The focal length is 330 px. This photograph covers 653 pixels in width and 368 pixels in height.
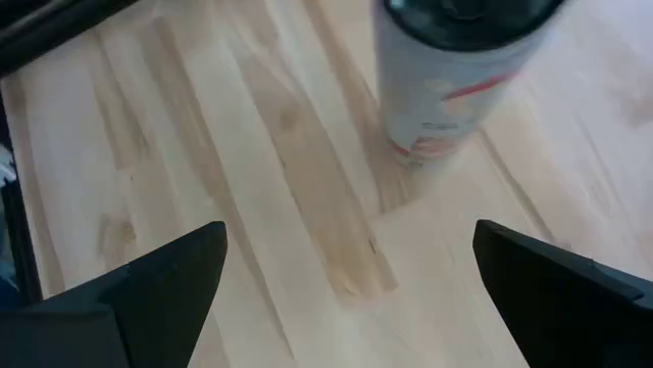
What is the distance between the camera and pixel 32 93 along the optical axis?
1.016 feet

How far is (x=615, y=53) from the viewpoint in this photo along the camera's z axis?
0.720 feet

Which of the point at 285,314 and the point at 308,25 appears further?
the point at 308,25

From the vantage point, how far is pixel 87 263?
0.880ft

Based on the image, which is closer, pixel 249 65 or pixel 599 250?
pixel 599 250

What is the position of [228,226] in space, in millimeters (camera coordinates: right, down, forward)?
(-73, 33, 247)

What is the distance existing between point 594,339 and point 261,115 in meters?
0.235

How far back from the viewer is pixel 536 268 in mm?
79

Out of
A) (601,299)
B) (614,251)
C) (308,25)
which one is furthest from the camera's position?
(308,25)

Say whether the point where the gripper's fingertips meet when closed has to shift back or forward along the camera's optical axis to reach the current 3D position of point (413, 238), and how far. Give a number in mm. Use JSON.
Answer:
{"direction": "forward", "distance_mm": 114}

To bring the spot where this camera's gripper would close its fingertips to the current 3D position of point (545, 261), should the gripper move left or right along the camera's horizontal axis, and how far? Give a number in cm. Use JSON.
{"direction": "right", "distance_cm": 4.1}

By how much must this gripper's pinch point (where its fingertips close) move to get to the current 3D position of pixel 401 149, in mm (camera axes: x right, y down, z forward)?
(37, -39, 96)

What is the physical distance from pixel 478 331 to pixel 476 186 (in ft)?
0.303

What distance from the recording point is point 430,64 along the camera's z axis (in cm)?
10.8

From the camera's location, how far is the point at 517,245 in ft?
0.280

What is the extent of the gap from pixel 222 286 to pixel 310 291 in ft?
0.215

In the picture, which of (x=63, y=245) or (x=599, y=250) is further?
(x=63, y=245)

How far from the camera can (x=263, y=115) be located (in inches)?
10.17

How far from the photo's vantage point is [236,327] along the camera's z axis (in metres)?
0.235

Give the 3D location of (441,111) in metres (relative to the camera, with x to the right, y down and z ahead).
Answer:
(0.047, -0.029, 0.134)

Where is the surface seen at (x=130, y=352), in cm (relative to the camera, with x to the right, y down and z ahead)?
(-3.7, 3.2, 6.2)

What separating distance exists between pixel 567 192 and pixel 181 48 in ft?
1.033

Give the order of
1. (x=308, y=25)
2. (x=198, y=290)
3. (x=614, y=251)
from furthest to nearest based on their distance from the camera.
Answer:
(x=308, y=25), (x=614, y=251), (x=198, y=290)

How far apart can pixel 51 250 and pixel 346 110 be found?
0.898 feet

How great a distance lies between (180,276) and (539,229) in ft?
0.708

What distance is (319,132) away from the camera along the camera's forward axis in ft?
0.812

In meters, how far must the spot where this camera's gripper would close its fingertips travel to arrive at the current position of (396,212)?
0.125
